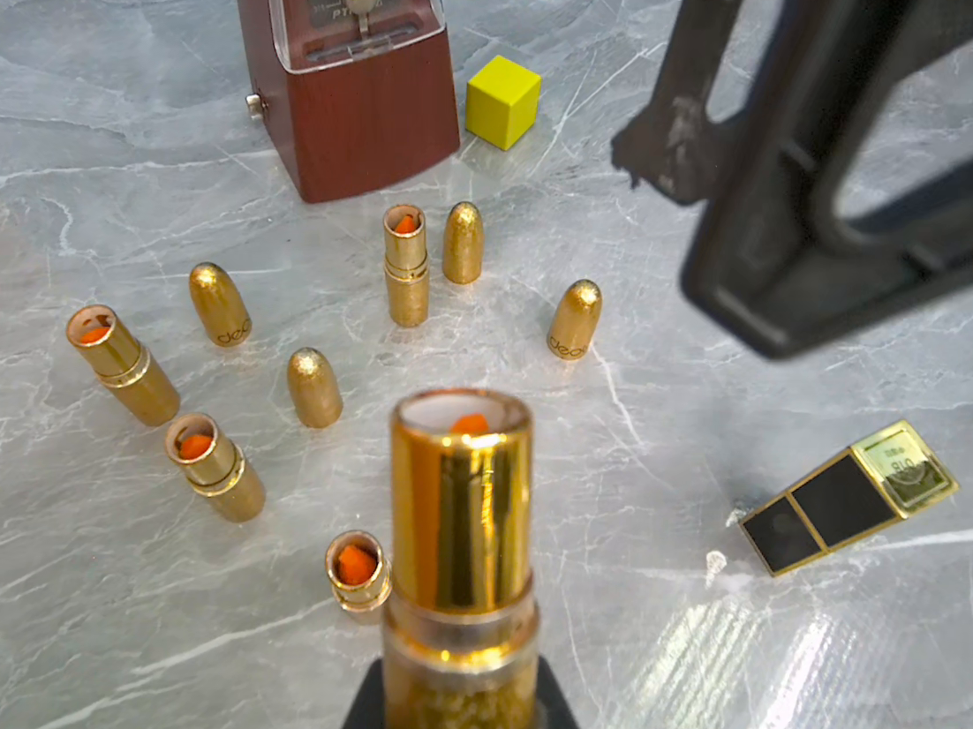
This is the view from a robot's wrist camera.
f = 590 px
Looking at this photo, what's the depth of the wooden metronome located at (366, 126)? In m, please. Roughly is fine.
0.29 meters
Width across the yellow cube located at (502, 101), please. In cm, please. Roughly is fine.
4 centimeters
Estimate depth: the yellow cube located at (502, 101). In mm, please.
312 millimeters
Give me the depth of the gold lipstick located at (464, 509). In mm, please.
62 millimeters
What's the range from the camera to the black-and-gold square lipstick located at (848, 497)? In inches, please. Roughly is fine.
7 inches
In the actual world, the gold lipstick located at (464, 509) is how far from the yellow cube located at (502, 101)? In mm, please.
286 millimeters
